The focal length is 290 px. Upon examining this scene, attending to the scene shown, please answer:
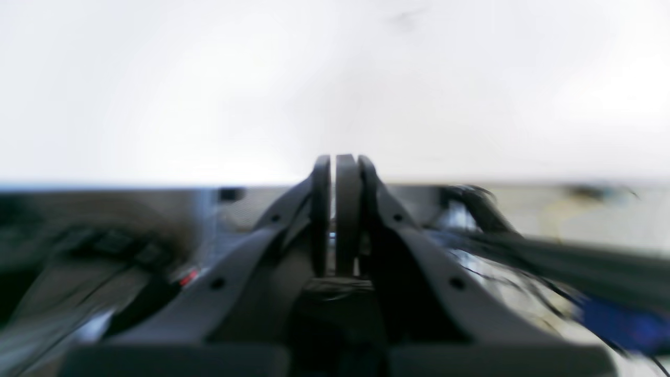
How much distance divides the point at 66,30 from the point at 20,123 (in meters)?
0.075

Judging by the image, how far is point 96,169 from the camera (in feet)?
0.629

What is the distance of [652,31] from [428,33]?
0.137 meters

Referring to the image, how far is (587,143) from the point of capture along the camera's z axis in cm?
16.5

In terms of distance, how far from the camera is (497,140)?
6.56 inches

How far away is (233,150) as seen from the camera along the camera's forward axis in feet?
0.591

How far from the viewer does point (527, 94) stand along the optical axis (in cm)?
16.8

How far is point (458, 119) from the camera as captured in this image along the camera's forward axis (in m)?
0.168

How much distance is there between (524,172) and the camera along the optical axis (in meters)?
0.164

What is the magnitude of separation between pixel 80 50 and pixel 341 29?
0.611ft

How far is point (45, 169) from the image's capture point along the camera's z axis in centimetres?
19.7

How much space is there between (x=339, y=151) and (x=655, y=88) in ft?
0.634

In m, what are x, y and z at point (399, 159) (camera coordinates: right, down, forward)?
(0.035, -0.019, 0.170)

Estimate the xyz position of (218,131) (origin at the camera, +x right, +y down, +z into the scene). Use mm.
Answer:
(-78, -38, 182)

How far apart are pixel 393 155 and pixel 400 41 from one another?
0.070m

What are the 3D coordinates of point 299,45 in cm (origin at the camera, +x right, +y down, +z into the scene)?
(-2.6, -9.1, 17.7)

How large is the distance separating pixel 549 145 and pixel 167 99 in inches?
9.47

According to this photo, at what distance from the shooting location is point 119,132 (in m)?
0.191
